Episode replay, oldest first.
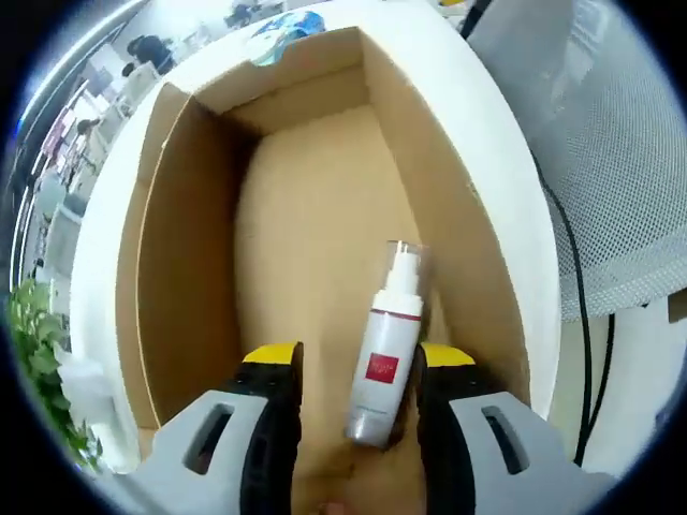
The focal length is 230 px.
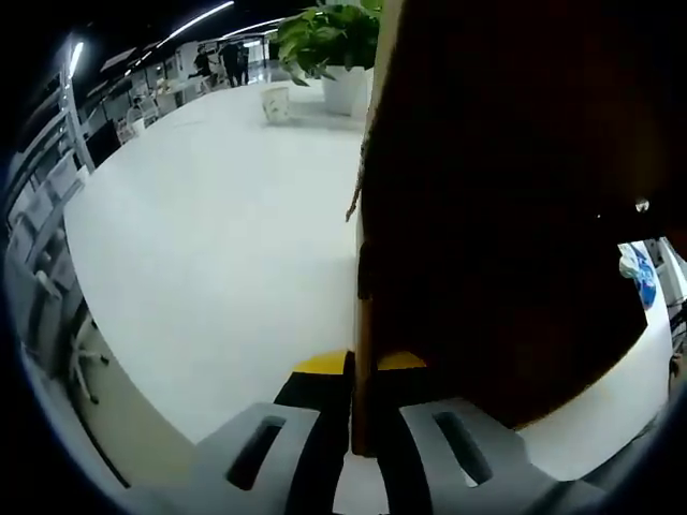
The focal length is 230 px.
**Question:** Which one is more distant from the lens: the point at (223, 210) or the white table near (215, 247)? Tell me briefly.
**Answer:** Looks like the point at (223, 210).

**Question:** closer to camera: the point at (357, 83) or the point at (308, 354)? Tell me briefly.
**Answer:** The point at (308, 354), it seems.

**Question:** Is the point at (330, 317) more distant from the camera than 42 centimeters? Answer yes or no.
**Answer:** no

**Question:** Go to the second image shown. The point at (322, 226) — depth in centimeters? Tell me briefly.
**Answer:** About 23.7 centimeters from the camera.

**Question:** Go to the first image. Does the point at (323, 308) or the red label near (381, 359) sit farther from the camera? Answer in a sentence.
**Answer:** The point at (323, 308) is the farther one.

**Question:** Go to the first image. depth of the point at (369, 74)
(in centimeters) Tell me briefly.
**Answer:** About 14.4 centimeters.

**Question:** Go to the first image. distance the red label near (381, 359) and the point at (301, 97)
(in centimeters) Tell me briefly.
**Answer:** Around 20.9 centimeters, point to point.

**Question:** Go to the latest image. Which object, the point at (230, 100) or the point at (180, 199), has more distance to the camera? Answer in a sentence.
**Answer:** I'd go with the point at (230, 100).

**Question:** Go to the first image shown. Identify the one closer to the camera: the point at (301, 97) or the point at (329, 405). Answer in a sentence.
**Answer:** The point at (329, 405) is closer to the camera.

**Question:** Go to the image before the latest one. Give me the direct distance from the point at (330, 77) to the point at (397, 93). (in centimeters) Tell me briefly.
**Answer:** About 9.0 centimeters, straight-line.

